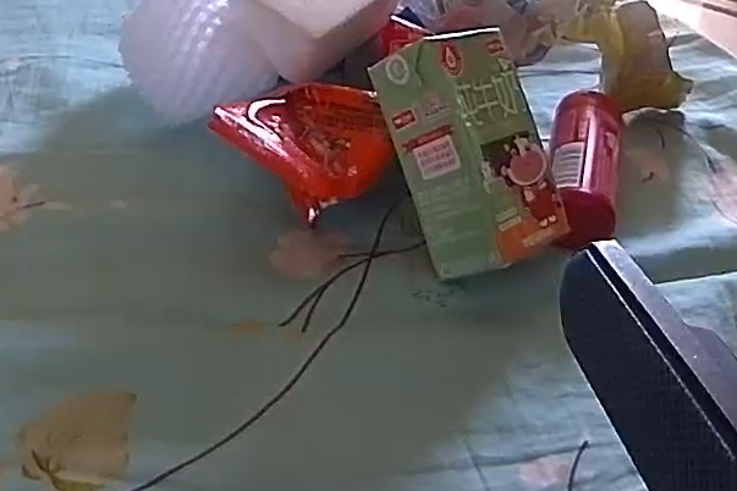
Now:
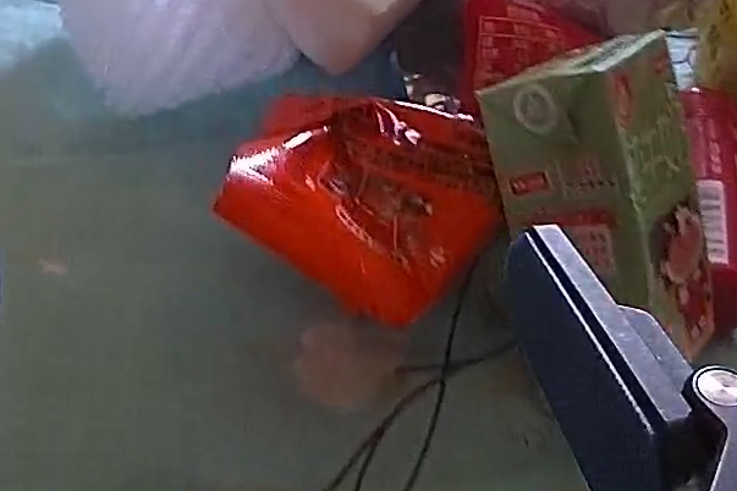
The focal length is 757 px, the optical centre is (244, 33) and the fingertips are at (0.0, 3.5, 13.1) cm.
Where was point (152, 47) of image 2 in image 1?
[180, 75]
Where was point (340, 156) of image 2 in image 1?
[290, 117]
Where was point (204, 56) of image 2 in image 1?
[215, 79]
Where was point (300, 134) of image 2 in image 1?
[266, 105]
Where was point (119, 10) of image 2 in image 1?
[159, 56]
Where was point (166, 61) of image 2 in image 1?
[191, 84]
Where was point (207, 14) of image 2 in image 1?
[214, 51]
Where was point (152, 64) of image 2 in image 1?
[182, 87]
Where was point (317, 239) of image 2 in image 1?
[273, 165]
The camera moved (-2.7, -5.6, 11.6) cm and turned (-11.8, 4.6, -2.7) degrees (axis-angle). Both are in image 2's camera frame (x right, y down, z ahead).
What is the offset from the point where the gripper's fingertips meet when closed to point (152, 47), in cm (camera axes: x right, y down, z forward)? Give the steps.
Match in image 1: (180, 75)
Lens distortion: small
Without the rotation = (180, 75) rotated by (11.8, -4.6, 2.7) degrees = (119, -87)
Parallax in y = -87 − 47 = -134 px
Pixels from centre = -87 − 33 = -120 px
Depth = (focal length × move down − pixels from centre × move ahead) / parallax = (757 × (-5.6) − (-120) × 11.6) / (-134) = (-4239.2 − (-1392)) / (-134) = -2847.2 / (-134) = 21.2 cm
Right of the camera = (x − centre x) × depth / focal length = (152 − 244) × 21.2 / 757 = -2.6 cm
Down from the camera = (y − centre y) × depth / focal length = (47 − 33) × 21.2 / 757 = 0.4 cm
From the fingertips = (right, down, depth) − fingertips = (-2.6, 0.4, 21.2) − (0.0, 3.5, 13.1) = (-2.6, -3.1, 8.1) cm
Between the fingers? no
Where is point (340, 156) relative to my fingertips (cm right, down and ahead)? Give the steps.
Match in image 1: (290, 117)
Lens distortion: small
Without the rotation = (290, 117) rotated by (11.8, -4.6, 2.7) degrees = (229, -39)
Parallax in y = -39 − 156 = -195 px
Pixels from centre = -39 − 33 = -72 px
Depth = (focal length × move down − pixels from centre × move ahead) / parallax = (757 × (-5.6) − (-72) × 11.6) / (-195) = (-4239.2 − (-835.2)) / (-195) = -3404 / (-195) = 17.5 cm
Right of the camera = (x − centre x) × depth / focal length = (340 − 244) × 17.5 / 757 = 2.2 cm
Down from the camera = (y − centre y) × depth / focal length = (156 − 33) × 17.5 / 757 = 2.8 cm
From the fingertips = (right, down, depth) − fingertips = (2.2, 2.8, 17.5) − (0.0, 3.5, 13.1) = (2.2, -0.7, 4.4) cm
Between the fingers? no
